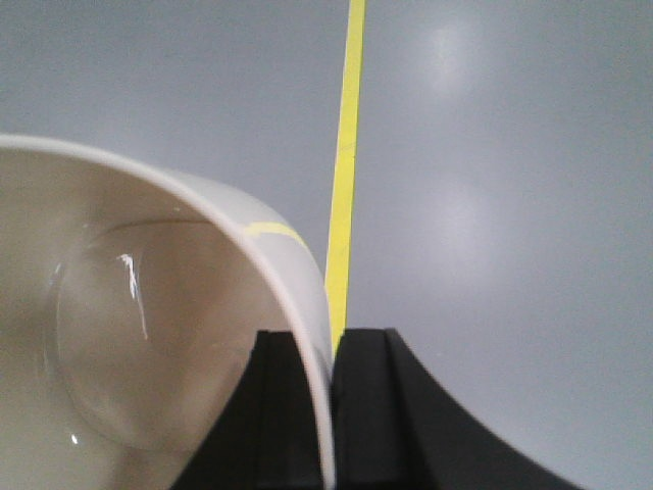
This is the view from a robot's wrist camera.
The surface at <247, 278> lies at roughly 0.6 feet from the camera.
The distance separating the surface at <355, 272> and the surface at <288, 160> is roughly 1.3 feet.
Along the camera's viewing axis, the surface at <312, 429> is 0.3 feet out.
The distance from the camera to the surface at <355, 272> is 3.9 feet.
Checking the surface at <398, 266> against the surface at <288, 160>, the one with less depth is the surface at <398, 266>.
